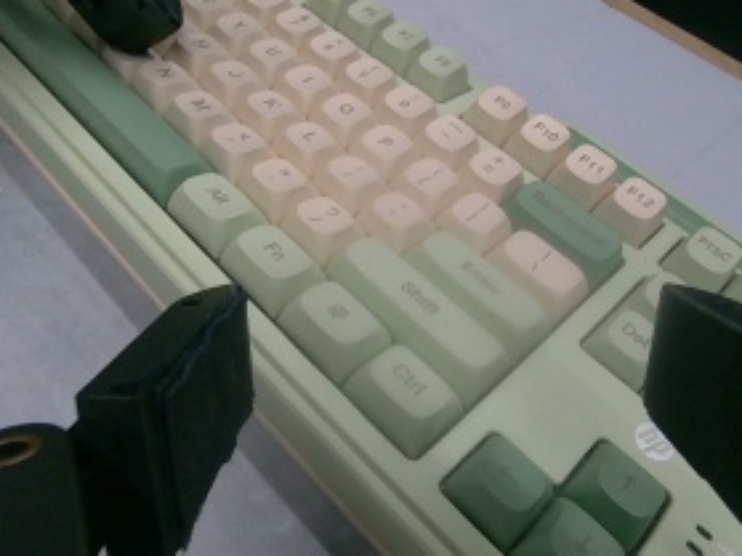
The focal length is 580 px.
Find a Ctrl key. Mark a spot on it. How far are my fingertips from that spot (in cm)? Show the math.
Where the fingertips would meet: at (448, 336), depth ≈ 11.2 cm
Ctrl key: at (405, 397), depth ≈ 12.6 cm
Ahead = object depth - fingertip depth = 12.6 - 11.2 = 1.4 cm
Right of the fingertips ≈ -0.8 cm
Down from the fingertips ≈ 1.4 cm
Total distance = √(ahead² + right² + down²) = √(1.4² + (-0.8)² + 1.4²) = 2.1 cm
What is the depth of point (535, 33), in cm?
34.0
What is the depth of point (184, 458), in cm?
7.0
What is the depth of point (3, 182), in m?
0.174
